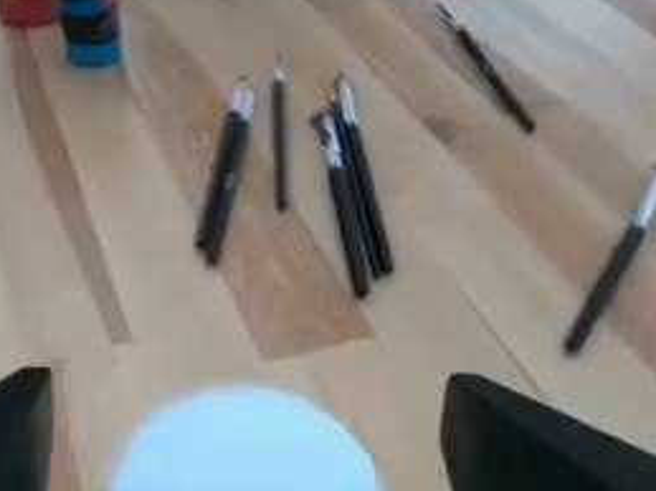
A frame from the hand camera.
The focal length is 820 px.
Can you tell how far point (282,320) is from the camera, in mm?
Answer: Close to 326 millimetres.
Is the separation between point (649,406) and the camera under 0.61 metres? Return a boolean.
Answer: true
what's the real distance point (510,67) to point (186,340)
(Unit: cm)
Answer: 27.1 centimetres or so.
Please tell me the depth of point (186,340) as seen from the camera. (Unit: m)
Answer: The camera is 0.312 metres from point (186,340).
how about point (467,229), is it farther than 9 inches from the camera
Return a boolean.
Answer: true
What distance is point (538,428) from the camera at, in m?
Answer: It's about 0.089 metres away.
